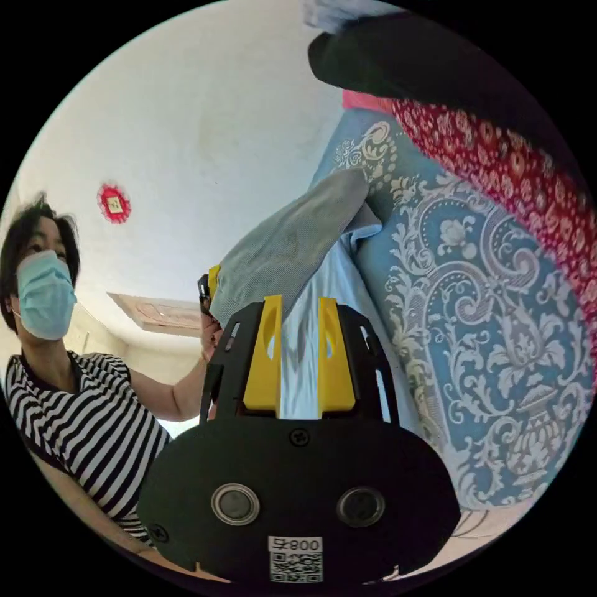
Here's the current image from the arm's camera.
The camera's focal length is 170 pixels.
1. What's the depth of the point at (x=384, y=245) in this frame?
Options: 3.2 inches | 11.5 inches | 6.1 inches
11.5 inches
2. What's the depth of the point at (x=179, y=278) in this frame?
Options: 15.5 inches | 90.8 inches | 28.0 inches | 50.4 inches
50.4 inches
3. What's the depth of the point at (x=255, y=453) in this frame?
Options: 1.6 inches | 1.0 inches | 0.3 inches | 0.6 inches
1.6 inches
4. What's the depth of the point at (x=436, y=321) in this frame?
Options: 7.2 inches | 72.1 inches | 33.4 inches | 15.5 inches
7.2 inches
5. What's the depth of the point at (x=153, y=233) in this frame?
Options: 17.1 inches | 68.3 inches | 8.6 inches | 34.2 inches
34.2 inches
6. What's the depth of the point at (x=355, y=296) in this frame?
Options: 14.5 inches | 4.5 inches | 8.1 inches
14.5 inches
